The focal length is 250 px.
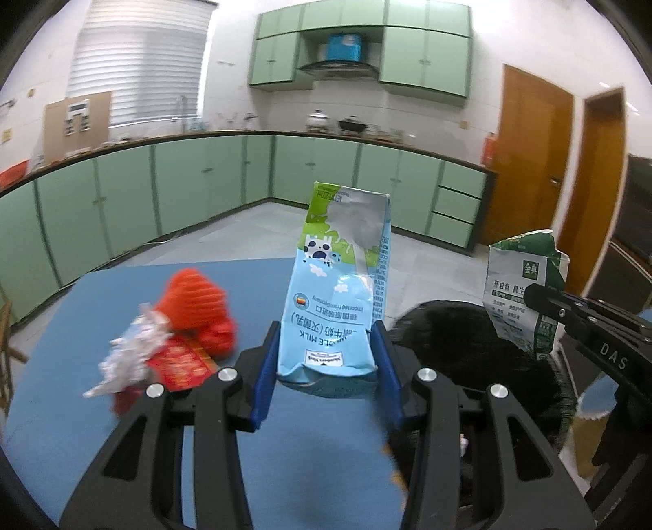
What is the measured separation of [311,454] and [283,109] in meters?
3.336

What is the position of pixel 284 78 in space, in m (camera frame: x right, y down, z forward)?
(-0.467, -2.003, 2.081)

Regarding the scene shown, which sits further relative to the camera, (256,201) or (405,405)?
(256,201)

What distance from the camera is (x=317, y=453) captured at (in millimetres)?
196

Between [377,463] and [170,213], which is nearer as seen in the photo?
[377,463]

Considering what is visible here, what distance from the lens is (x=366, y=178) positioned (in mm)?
2117

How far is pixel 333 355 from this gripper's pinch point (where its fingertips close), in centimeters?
2.9

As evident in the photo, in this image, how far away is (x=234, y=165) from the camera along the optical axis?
6.544 feet

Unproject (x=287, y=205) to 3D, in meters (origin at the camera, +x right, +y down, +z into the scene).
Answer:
(-0.432, -0.654, 2.588)

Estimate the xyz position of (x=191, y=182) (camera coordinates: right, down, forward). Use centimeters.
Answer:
(-105.3, -65.5, 164.2)

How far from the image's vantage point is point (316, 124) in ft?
7.494

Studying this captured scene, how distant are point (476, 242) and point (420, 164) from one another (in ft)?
2.707

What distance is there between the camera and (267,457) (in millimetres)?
185

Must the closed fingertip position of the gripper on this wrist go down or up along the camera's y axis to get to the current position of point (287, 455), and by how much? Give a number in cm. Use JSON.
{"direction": "down", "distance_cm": 14.8}

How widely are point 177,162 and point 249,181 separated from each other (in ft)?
2.820

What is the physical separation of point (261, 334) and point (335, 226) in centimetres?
24.5

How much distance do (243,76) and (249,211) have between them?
65.57 inches

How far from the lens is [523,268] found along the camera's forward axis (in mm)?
147

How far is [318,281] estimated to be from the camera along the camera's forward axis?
0.126 m

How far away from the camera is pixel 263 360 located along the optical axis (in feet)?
0.279

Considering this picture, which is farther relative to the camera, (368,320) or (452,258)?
(452,258)

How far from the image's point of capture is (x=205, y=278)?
0.276 metres

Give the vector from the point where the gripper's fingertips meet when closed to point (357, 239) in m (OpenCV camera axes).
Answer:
(0.016, -0.050, 0.006)

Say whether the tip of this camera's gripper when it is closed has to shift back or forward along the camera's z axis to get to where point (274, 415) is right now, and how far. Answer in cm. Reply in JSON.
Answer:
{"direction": "forward", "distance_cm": 9.9}

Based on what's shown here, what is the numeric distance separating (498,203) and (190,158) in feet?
9.372

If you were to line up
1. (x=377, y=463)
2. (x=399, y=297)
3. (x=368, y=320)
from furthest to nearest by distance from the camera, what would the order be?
(x=399, y=297)
(x=377, y=463)
(x=368, y=320)

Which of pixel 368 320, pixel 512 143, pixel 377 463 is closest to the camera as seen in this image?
pixel 368 320
